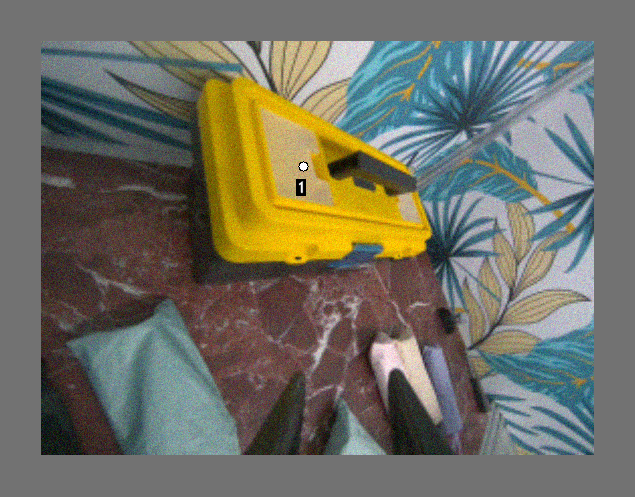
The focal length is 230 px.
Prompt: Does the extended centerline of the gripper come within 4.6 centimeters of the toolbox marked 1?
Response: No.

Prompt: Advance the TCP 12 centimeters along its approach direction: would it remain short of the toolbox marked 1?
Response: Yes.

